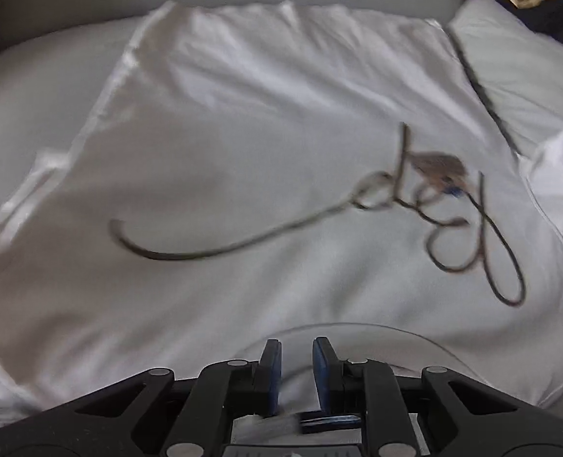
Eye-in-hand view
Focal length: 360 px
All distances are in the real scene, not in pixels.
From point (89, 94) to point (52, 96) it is 2.2 inches.
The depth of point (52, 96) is 12.8 inches.
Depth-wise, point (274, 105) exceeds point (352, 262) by 3.8 inches.
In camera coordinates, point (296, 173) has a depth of 9.9 inches.
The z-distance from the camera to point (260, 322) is 7.1 inches.
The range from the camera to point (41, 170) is 10.0 inches.
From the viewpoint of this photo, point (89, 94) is 12.6 inches away.
